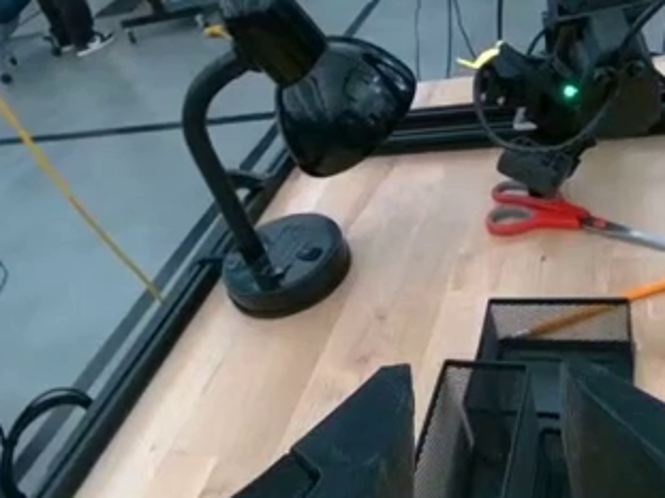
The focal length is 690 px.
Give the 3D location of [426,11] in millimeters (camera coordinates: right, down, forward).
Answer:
(487, -1212, 3527)

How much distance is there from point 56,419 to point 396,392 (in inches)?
78.58

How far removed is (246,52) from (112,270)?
214.2cm

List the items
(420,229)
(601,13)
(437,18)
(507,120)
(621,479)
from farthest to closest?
(437,18) → (420,229) → (507,120) → (601,13) → (621,479)

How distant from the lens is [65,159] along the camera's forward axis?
3.527 m

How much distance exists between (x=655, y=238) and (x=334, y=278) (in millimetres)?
293

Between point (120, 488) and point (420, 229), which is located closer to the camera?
point (120, 488)

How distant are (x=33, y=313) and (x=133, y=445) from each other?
2086 millimetres

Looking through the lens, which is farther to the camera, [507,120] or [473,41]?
[473,41]

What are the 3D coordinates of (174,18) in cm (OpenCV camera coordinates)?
(-101.7, -151.1, 471.2)

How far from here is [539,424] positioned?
423mm

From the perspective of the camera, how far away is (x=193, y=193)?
283.5 centimetres

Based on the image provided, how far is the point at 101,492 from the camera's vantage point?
0.558 meters

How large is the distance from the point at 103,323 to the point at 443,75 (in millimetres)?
1659

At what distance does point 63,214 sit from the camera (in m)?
3.029

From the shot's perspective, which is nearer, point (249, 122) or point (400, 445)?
point (400, 445)

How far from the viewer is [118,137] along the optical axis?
3524 mm

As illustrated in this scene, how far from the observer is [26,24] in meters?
5.329

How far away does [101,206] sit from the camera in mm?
3003

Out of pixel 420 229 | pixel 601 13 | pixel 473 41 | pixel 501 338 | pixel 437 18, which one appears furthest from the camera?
pixel 437 18

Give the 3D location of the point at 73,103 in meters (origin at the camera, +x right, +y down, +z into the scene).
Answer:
(-1.435, -0.815, 4.099)

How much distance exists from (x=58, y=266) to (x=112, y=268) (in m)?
0.271

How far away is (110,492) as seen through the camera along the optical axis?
1.819ft
